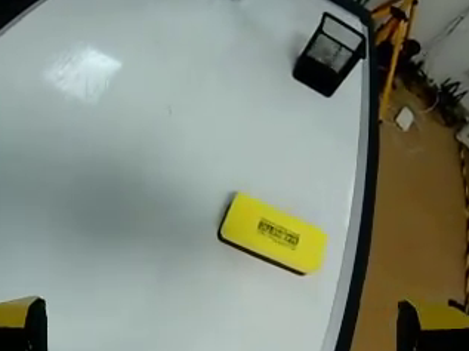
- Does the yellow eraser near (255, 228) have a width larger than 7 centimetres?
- No
